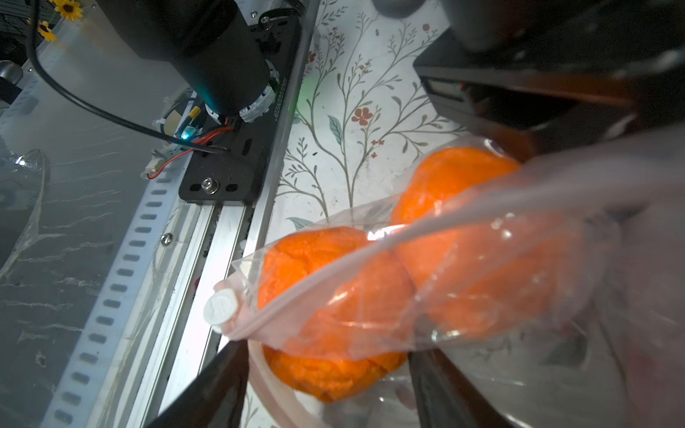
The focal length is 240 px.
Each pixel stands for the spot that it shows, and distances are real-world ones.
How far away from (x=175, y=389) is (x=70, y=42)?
0.591 m

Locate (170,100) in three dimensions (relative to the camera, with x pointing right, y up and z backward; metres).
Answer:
(-0.176, 0.112, -0.262)

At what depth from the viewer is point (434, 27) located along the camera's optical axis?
19.8 cm

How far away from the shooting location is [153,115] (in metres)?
0.261

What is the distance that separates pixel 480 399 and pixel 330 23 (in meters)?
0.283

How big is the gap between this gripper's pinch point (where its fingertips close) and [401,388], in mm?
48

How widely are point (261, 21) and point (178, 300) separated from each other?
0.249 metres

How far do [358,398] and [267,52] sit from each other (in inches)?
10.15

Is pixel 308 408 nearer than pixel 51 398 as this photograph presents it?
Yes

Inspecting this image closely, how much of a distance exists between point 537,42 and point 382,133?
10.8 cm

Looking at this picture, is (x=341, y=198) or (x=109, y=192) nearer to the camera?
(x=341, y=198)

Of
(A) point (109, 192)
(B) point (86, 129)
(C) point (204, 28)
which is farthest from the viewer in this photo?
(B) point (86, 129)

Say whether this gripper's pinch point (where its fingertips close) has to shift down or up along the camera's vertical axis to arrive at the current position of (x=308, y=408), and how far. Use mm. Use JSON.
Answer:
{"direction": "down", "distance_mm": 43}

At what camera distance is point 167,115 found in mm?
253

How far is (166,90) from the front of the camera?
27.4cm

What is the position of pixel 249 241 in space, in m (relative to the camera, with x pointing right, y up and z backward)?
(-0.058, -0.020, -0.169)

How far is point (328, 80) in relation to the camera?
0.208 meters

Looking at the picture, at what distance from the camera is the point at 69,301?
190mm

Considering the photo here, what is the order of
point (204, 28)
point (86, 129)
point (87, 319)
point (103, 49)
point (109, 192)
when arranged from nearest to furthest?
point (204, 28)
point (87, 319)
point (109, 192)
point (86, 129)
point (103, 49)

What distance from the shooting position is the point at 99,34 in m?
0.396

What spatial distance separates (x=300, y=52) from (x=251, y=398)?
256 mm

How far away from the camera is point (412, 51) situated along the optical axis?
0.195 m

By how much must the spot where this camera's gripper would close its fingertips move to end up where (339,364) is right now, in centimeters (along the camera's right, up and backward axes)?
(0.2, 0.0, 1.1)

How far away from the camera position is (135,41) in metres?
0.141

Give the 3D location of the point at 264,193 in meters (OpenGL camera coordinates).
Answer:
(-0.051, 0.012, -0.181)

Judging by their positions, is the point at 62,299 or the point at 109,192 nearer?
the point at 62,299

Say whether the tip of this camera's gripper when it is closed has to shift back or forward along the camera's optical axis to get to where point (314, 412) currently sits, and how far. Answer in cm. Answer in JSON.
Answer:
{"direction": "forward", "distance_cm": 2.5}
